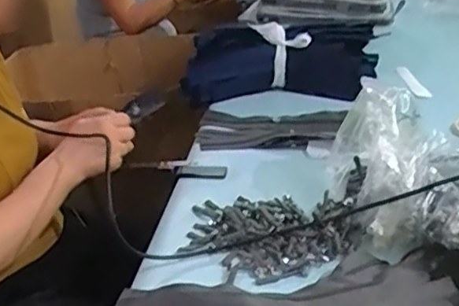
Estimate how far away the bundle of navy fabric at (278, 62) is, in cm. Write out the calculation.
Edge pixels: (188, 65), (377, 61)
Physical span ≈ 36.3 cm
Span in pixels = sqrt((377 - 188)^2 + (65 - 61)^2) = 189 px
Focal length ≈ 590 px
Distance from the camera = focal length * physical span / span in pixels = 590 * 36.3 / 189 = 113.3 cm
